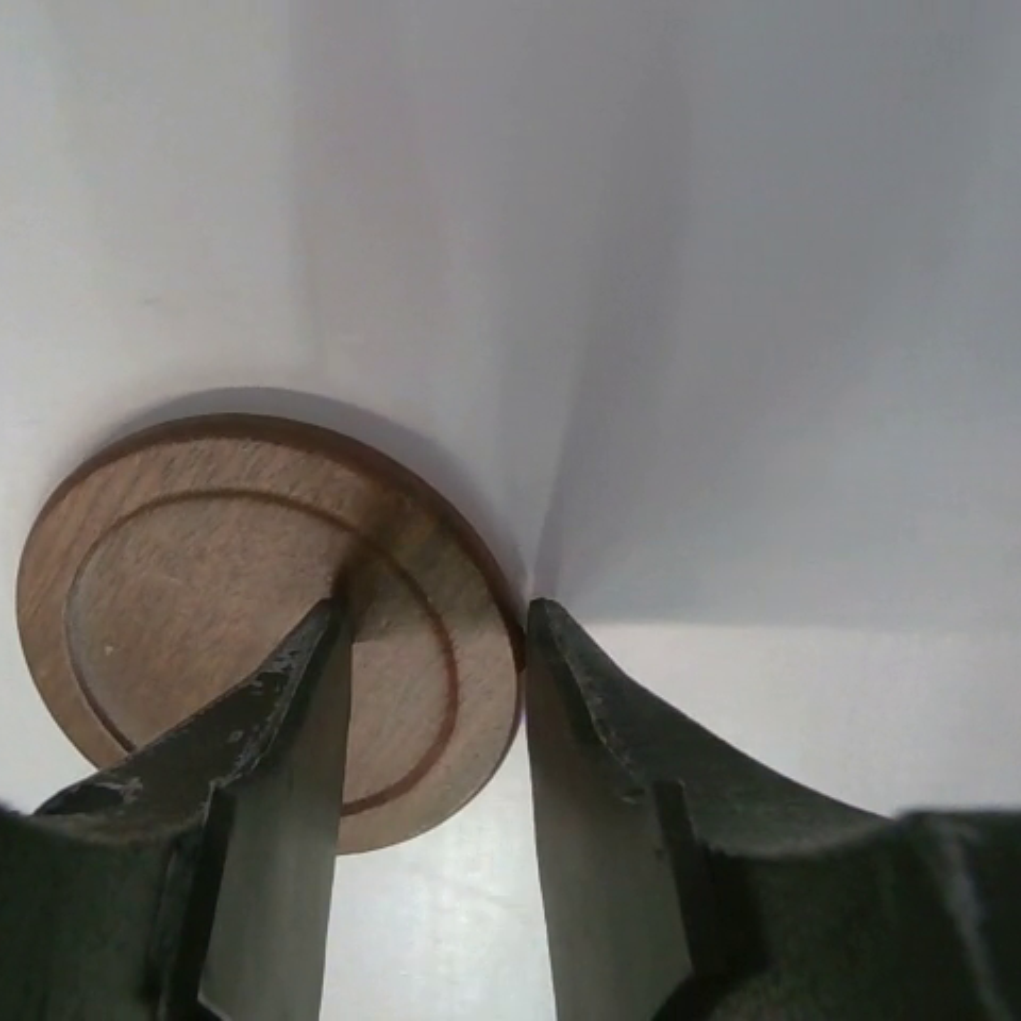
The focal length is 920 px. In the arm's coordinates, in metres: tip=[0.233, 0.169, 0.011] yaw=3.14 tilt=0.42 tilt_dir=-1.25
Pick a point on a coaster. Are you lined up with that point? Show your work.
Coaster: pixel (239, 515)
Spot straight below the gripper: (440, 614)
Offset right in the picture ~ -0.032 m
Offset up in the picture ~ 0.017 m
Picture right, in the arm's axes = (cos(yaw), sin(yaw)) = (cos(3.14), sin(3.14)) = (-1.000, 0.002)
Picture up, in the arm's axes = (-sin(yaw), cos(yaw)) = (-0.002, -1.000)
Move = offset right * picture right + offset up * picture up = -0.032 * (-1.000, 0.002) + 0.017 * (-0.002, -1.000) = (0.032, -0.017) m
Goal = tip + move = (0.233, 0.169) + (0.032, -0.017) = (0.265, 0.152) m
Distance to move = sqrt(0.032**2 + (-0.017)**2) = 0.036 m
Lined up (within 0.02 m)? 0.036 >= 0.02, so no
